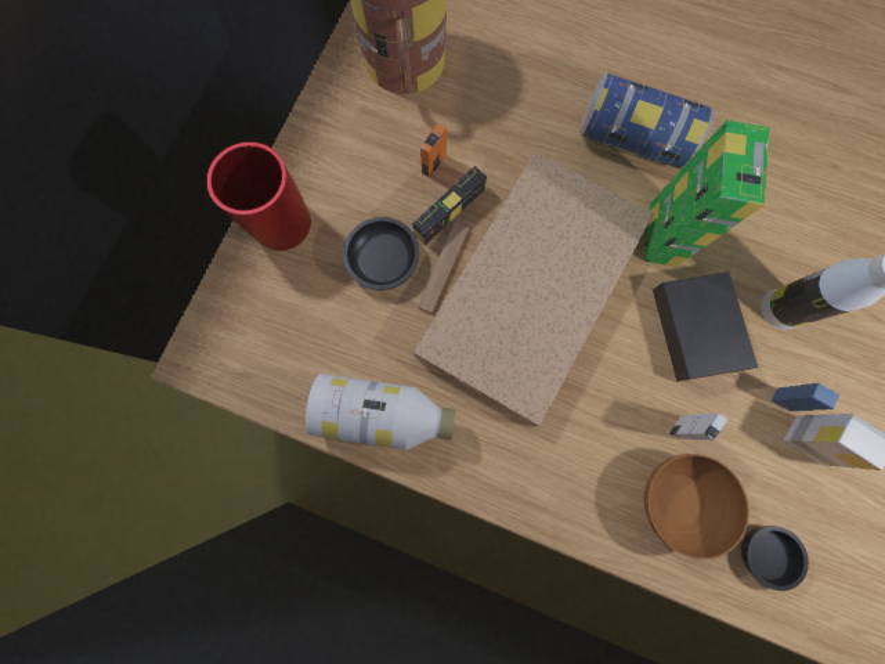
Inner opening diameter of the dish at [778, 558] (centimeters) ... 4.9
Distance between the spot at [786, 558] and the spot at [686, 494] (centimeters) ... 10.8
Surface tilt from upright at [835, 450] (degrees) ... 1
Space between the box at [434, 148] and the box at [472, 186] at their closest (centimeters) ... 3.6
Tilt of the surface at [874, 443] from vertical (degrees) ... 90
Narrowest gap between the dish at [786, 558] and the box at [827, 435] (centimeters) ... 7.8
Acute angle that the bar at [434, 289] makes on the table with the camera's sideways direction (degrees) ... 67
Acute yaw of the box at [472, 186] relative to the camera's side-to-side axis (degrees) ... 45
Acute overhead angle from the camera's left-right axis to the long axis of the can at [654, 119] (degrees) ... 21
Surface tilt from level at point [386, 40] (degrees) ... 89
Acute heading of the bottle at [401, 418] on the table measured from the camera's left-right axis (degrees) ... 8
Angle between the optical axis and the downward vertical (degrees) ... 12
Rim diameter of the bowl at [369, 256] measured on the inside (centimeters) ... 7.2
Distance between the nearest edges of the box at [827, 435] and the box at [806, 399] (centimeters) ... 0.7
